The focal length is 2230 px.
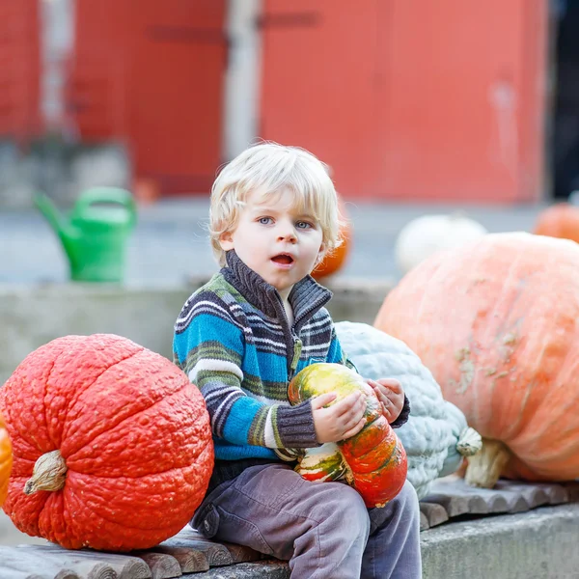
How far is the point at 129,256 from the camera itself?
1576 cm

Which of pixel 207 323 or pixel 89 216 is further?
pixel 89 216

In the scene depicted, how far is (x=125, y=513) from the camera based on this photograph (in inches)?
167

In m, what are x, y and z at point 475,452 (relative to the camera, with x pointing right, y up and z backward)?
(0.47, -0.41, -5.67)

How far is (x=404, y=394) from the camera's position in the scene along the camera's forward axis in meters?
4.89

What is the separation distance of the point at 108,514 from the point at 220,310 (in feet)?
2.01

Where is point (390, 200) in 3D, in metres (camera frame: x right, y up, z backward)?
(1.03, 0.91, -22.70)

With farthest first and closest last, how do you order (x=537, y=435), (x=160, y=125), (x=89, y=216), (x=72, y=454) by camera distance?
(x=160, y=125) > (x=89, y=216) > (x=537, y=435) > (x=72, y=454)

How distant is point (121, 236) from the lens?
37.0 ft

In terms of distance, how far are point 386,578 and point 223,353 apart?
0.59 m

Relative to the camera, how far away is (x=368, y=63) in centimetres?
2238

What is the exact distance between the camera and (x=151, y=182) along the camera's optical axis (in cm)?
2467

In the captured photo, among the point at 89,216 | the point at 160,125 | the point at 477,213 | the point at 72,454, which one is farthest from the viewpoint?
the point at 160,125

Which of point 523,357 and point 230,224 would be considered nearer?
point 230,224

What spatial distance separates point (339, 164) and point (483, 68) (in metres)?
2.37

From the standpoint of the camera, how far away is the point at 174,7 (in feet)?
82.0

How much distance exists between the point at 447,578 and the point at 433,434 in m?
0.36

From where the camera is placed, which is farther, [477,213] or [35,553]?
[477,213]

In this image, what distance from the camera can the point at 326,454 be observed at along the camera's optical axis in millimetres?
4631

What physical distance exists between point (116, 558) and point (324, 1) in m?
18.8

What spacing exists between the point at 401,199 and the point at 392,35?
68.1 inches

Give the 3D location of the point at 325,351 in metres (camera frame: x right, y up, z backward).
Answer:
(0.08, -0.14, -4.98)

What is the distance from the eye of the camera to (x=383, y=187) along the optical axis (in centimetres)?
2264
